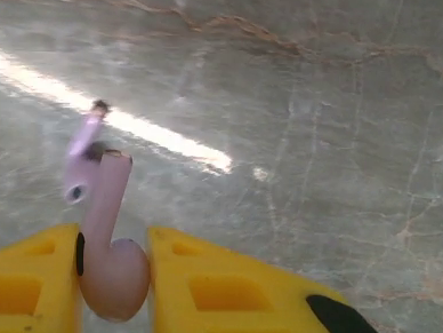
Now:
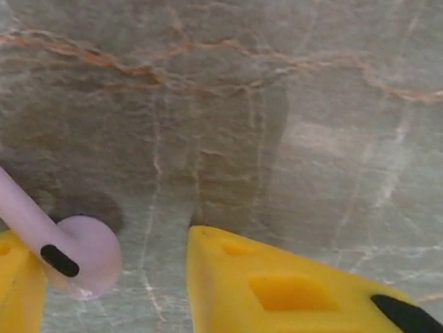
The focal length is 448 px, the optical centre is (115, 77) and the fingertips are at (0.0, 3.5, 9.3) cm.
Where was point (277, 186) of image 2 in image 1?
[368, 135]
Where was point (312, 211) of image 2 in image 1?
[392, 158]
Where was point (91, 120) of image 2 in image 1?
[256, 74]
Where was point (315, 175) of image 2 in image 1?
[395, 130]
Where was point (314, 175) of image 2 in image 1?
[394, 130]
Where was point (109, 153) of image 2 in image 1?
[262, 97]
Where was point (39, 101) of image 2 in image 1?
[228, 58]
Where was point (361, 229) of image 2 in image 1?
[428, 178]
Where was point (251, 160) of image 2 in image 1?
[352, 113]
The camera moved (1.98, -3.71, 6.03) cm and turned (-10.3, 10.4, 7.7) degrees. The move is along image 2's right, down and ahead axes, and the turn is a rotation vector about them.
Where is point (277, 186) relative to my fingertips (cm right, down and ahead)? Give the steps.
In image 1: (368, 135)
Lens distortion: small
Corrected for the turn = (368, 135) rotated by (10.3, -10.4, -7.7) degrees = (269, 26)
Shift in y = 26 - 186 = -160 px
Pixels from centre = 26 - 77 = -51 px
Depth = (focal length * move down - pixels from centre * move ahead) / shift = (448 * (-3.71) - (-51) * 6.03) / (-160) = (-1662.08 - (-307.53)) / (-160) = -1354.55 / (-160) = 8.5 cm
Right of the camera = (x - centre x) * depth / focal length = (277 - 115) * 8.5 / 448 = 3.1 cm
Down from the camera = (y - centre y) * depth / focal length = (186 - 77) * 8.5 / 448 = 2.1 cm
From the fingertips = (right, down, depth) - fingertips = (3.1, 2.1, 8.5) - (0.0, 3.5, 9.3) = (3.1, -1.4, -0.8) cm
Between the fingers? maybe
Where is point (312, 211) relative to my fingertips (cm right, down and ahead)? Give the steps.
In image 1: (392, 158)
Lens distortion: small
Corrected for the turn = (392, 158) rotated by (10.3, -10.4, -7.7) degrees = (290, 44)
Shift in y = 44 - 211 = -167 px
Pixels from centre = 44 - 77 = -33 px
Depth = (focal length * move down - pixels from centre * move ahead) / shift = (448 * (-3.71) - (-33) * 6.03) / (-167) = (-1662.08 - (-198.99)) / (-167) = -1463.09 / (-167) = 8.8 cm
Right of the camera = (x - centre x) * depth / focal length = (312 - 115) * 8.8 / 448 = 3.9 cm
Down from the camera = (y - centre y) * depth / focal length = (211 - 77) * 8.8 / 448 = 2.6 cm
From the fingertips = (right, down, depth) - fingertips = (3.9, 2.6, 8.8) - (0.0, 3.5, 9.3) = (3.9, -0.9, -0.5) cm
Between the fingers? maybe
